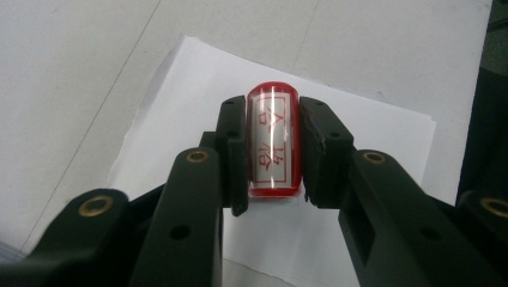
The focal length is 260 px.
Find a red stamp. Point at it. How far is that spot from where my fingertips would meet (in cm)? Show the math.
Where the fingertips would meet: at (265, 132), depth ≈ 10.8 cm
Red stamp: at (273, 144), depth ≈ 10.3 cm
Forward = object depth - fingertip depth = 10.3 - 10.8 = -0.5 cm
Right of the fingertips ≈ 0.3 cm
Down from the fingertips ≈ 0.5 cm
Straight-line distance = √(forward² + right² + down²) = √((-0.5)² + 0.3² + 0.5²) = 0.8 cm
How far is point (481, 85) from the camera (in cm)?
28.0
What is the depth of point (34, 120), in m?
0.140
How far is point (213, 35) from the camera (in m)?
0.156
